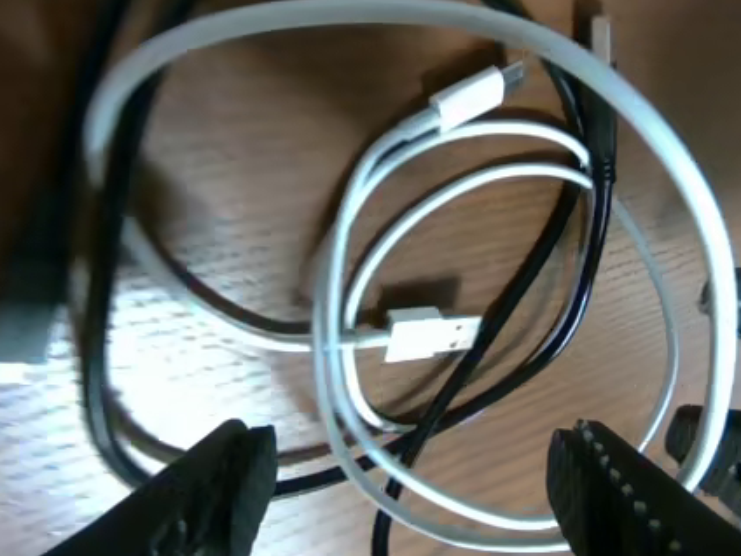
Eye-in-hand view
### camera to the white plug at (429, 333) distance pls
Reply in plain English.
By my estimate, the white plug at (429, 333) is 148 mm from the camera.

### lateral delta fingertips to the white plug at (429, 333)
Reply in plain English.
I need to move sideways to line up with the white plug at (429, 333), and the move is 4 mm to the right.

